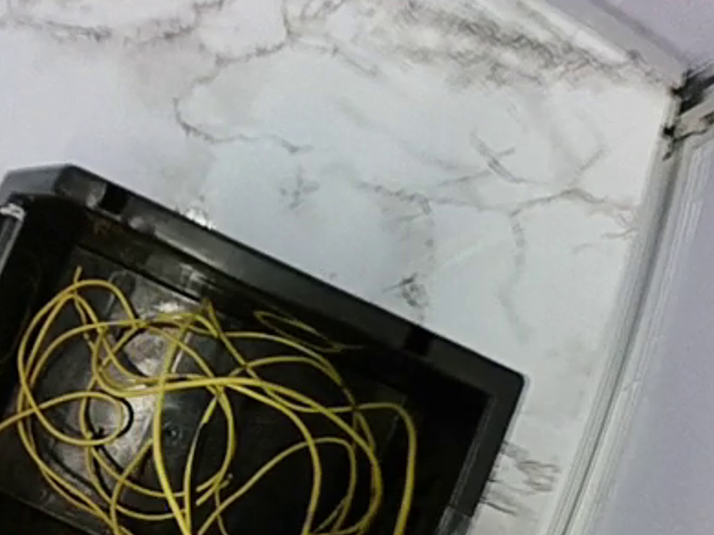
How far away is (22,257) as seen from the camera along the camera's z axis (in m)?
0.192

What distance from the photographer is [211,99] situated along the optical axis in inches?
9.84

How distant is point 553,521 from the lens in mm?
248

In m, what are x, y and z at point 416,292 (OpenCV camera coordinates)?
(0.024, 0.010, 0.253)

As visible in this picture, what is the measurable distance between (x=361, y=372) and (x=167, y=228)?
102 millimetres

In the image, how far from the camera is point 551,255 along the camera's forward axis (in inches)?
10.59

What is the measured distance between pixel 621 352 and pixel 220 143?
229 mm

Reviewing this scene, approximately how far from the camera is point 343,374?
0.233 meters

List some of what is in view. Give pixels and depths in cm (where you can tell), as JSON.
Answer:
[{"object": "yellow cable", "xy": [167, 469]}, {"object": "black plastic bin", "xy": [464, 380], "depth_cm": 16.8}]

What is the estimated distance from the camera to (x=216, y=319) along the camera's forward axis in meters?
0.227

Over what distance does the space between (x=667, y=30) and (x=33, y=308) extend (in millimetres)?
347

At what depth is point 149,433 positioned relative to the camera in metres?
0.217

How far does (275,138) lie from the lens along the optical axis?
252 mm

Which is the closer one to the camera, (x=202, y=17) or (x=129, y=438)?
(x=129, y=438)

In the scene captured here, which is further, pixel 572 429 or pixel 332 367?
pixel 572 429

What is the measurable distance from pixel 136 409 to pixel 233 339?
0.045 meters

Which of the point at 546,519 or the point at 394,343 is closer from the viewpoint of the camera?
the point at 394,343

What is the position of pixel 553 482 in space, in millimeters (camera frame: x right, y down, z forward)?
(84, 91, 250)
